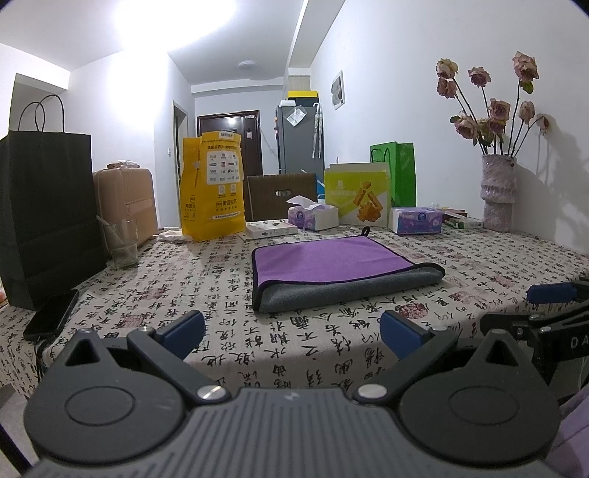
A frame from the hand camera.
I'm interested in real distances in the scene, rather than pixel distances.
The segment joining the spot at [251, 72] and the spot at [159, 288] has a length of 451.0 cm.
The segment joining the spot at [462, 372] and the spot at [150, 84] has a length of 339.4 cm.
The segment joining the spot at [210, 215] and the spot at [228, 253] has a length of 17.3 cm.
In camera coordinates, the spot at [228, 253] has a depth of 61.7 cm.
Checking the spot at [159, 288] against the spot at [251, 72], the one with less depth is the spot at [159, 288].
Compared with the spot at [462, 372], the spot at [150, 84] is farther from the lens by 233.2 cm.
In this image, the depth of the spot at [170, 112] is roughly 310.6 cm.
